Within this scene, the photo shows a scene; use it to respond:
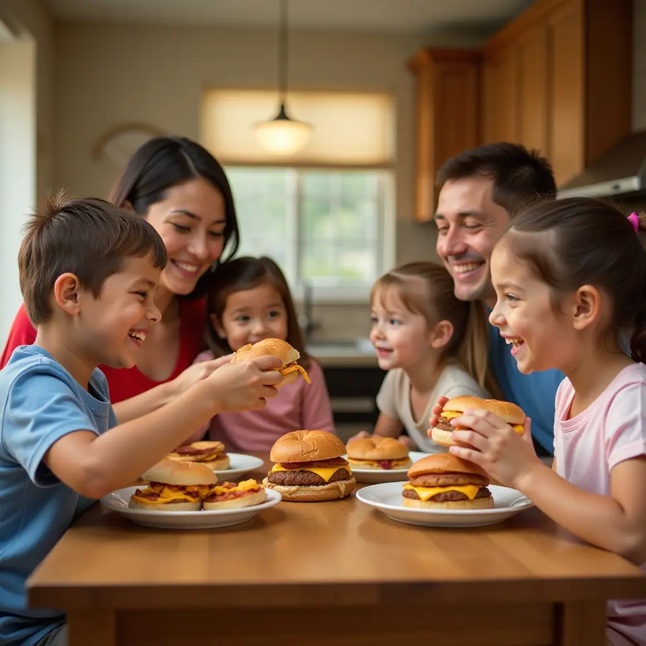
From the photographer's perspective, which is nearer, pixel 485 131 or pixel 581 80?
pixel 581 80

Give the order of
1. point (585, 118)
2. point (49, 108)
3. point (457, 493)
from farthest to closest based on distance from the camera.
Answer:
1. point (49, 108)
2. point (585, 118)
3. point (457, 493)

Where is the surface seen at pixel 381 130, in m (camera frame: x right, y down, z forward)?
(0.45, -1.46, 6.12)

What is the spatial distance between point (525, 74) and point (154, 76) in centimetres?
264

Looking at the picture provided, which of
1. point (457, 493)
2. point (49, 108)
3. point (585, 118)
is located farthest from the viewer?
point (49, 108)

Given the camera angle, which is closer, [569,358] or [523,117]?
[569,358]

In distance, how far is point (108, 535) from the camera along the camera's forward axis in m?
1.19

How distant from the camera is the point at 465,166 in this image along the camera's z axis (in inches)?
90.5

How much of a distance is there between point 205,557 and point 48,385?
0.40 m

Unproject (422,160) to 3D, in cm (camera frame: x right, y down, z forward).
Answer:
(73, -118, 587)

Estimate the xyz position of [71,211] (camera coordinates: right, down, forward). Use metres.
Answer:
(-0.47, -0.21, 1.50)

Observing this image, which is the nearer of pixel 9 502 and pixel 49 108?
pixel 9 502

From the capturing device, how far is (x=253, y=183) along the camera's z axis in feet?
20.2

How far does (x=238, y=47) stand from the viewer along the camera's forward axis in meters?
5.93

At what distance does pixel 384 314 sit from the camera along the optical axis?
7.76 feet

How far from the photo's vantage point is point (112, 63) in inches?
231

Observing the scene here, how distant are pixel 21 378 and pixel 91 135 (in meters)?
4.96

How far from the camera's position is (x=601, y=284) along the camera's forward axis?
1.36m

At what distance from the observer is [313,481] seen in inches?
57.4

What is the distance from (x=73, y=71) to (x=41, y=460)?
5.25 metres

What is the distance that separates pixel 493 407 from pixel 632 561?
1.04 feet

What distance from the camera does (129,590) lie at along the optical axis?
94 cm

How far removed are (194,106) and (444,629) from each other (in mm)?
5374
